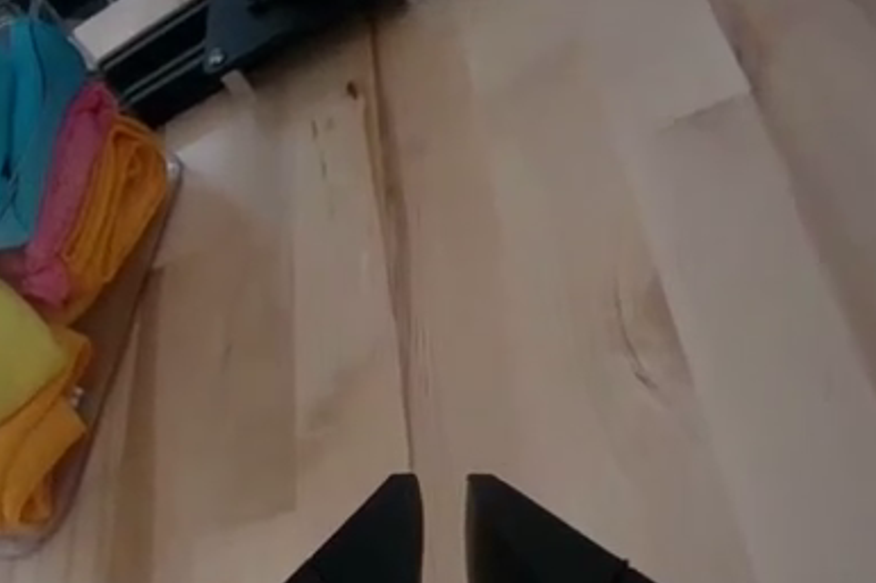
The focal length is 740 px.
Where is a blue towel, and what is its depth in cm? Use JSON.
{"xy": [12, 71], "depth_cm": 30.8}
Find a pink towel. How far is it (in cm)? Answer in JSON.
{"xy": [32, 268], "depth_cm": 31.9}
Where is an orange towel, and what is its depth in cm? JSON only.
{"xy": [128, 178], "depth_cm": 36.4}
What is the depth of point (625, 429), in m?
0.215
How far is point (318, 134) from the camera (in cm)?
35.4
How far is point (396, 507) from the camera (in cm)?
9.1
